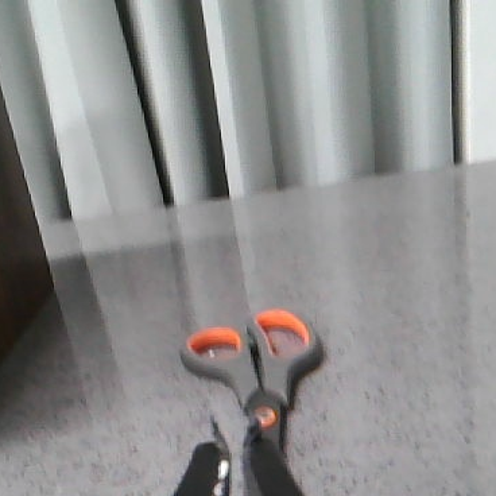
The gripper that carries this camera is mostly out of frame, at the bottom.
Q: Approach-axis distance from fingertips to the scissors at (x=263, y=360), please.
Options: 15.0 cm | 22.0 cm
A: 22.0 cm
Q: Find the left/right offset of the scissors at (x=263, y=360) relative to the tips of the gripper.
A: Right: 1.8 cm.
